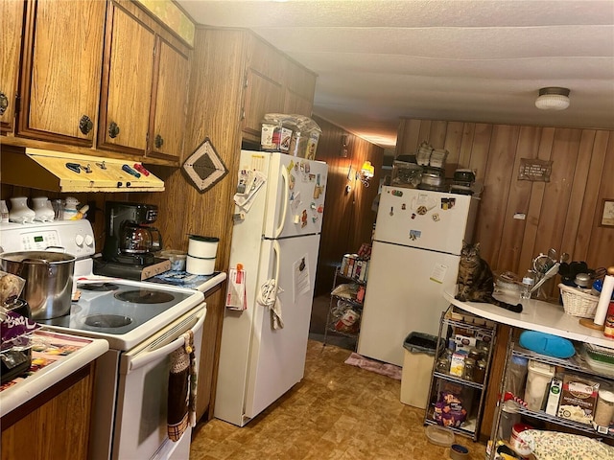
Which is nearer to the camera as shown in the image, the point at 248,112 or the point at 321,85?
the point at 248,112

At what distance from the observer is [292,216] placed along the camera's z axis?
2.67 meters

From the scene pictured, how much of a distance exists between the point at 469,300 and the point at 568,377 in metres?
0.64

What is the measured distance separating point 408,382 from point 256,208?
1.67 metres

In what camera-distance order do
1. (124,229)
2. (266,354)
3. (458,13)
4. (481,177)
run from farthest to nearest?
(481,177), (266,354), (124,229), (458,13)

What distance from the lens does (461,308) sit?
2703mm

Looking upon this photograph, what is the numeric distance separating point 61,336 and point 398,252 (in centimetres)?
283

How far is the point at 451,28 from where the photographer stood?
2.04 metres

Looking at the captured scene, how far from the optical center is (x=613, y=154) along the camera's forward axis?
3.93m

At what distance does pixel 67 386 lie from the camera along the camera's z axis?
4.08 ft

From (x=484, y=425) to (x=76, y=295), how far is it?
2.38 metres

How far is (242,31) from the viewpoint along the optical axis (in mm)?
2408

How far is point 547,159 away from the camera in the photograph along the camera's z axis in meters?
4.07

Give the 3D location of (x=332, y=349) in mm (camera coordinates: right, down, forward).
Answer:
(224, 1050, 4098)

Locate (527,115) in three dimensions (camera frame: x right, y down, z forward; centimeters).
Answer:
(179, -93, 379)

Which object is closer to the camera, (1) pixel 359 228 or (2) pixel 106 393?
(2) pixel 106 393

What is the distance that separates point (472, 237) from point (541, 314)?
1634mm

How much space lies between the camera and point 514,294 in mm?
3074

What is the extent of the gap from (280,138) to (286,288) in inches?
34.7

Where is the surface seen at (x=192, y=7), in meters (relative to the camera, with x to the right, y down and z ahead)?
(-0.54, -1.04, 2.18)

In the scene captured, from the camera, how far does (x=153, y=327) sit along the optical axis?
1.57m

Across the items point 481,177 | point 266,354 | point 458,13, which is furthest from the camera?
point 481,177
